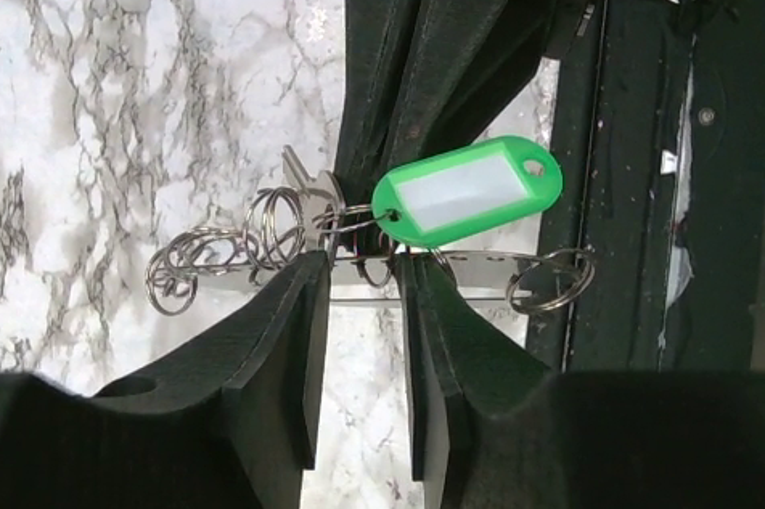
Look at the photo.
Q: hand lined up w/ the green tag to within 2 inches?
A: yes
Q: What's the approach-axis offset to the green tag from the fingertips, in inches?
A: about 0.4 inches
